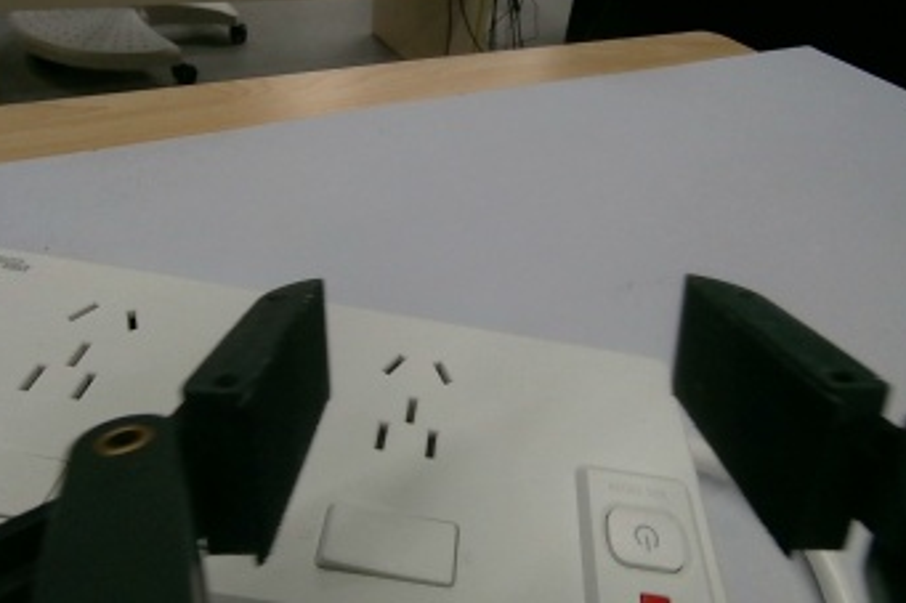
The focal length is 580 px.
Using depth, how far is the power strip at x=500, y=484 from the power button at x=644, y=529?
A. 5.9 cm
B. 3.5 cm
B. 3.5 cm
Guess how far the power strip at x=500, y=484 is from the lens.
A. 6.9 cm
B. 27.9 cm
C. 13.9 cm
C. 13.9 cm
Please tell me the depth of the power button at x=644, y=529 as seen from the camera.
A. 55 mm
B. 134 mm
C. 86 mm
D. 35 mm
B. 134 mm
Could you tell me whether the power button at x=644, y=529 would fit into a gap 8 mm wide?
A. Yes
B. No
B. No
